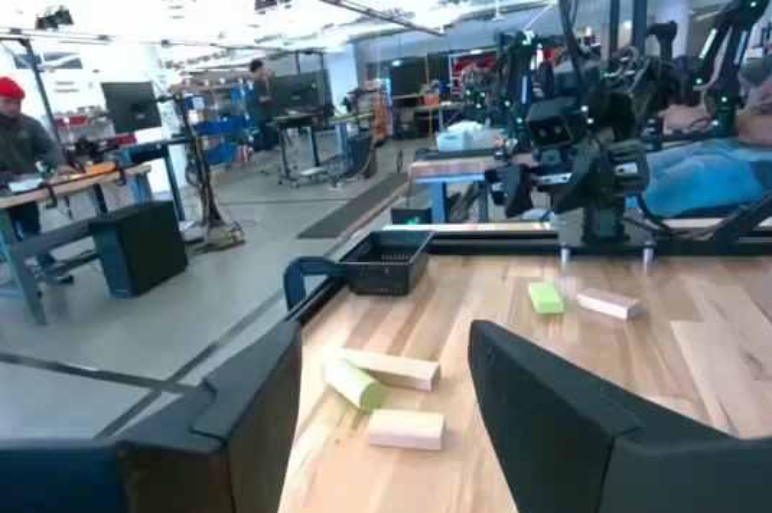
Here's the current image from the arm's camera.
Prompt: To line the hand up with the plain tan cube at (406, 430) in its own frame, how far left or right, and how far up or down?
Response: The gripper should go 3.4 cm to the right and 19.3 cm down.

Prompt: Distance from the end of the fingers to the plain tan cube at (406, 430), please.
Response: 28.3 cm from the fingertips.

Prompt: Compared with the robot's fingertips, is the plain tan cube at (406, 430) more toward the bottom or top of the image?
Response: The plain tan cube at (406, 430) is nearer the bottom of the image than the robot's fingertips.

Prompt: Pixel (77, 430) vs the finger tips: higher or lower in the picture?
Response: Pixel (77, 430) is lower in the picture.

